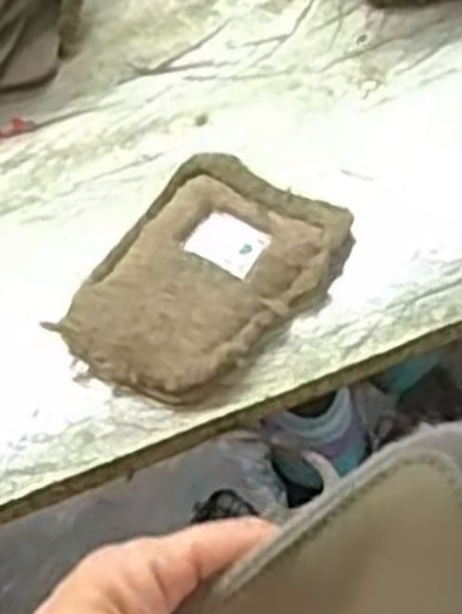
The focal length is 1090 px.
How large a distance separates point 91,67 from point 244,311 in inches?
8.21

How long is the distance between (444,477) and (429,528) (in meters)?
0.015

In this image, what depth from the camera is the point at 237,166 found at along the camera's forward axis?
54.8cm

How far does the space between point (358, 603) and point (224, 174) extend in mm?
286

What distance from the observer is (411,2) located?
61.6 cm

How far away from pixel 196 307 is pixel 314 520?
0.204m

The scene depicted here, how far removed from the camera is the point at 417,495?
0.979 feet

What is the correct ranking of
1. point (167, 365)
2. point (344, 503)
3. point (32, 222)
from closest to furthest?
point (344, 503) < point (167, 365) < point (32, 222)

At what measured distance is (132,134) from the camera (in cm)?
58.9

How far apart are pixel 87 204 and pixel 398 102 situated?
6.80 inches

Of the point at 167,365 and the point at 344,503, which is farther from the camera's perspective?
the point at 167,365

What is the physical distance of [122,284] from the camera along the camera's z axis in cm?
51.5

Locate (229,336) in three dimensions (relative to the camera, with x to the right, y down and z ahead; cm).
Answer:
(0.0, 1.3, 48.6)

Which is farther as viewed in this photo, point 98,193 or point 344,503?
point 98,193

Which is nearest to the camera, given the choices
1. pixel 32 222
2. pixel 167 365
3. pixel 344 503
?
pixel 344 503

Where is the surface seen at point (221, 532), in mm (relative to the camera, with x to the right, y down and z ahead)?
(-3, 66, 317)

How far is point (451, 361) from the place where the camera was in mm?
1085

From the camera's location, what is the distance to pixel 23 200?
22.50 inches

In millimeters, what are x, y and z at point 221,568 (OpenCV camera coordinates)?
(-3, 75, 313)

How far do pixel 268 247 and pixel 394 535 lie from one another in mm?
236

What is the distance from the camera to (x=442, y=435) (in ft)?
0.985

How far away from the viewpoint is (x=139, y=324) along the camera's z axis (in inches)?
19.60

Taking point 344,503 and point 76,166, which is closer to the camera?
point 344,503
